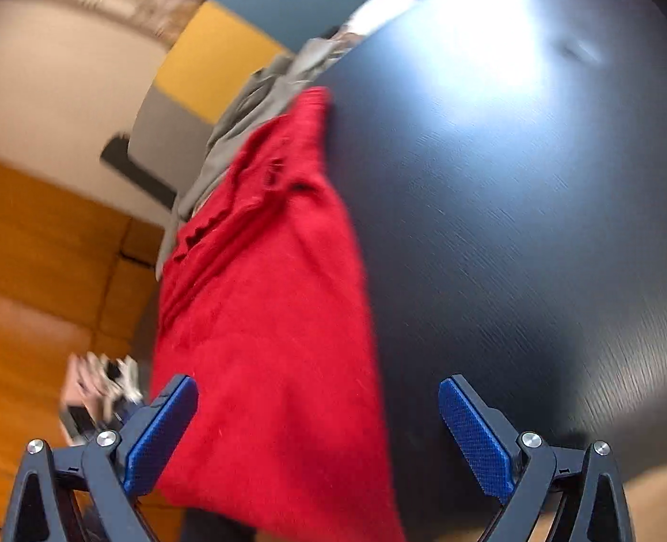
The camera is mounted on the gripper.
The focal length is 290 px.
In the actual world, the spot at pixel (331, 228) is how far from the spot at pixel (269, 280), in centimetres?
7.0
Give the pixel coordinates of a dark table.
(531, 223)
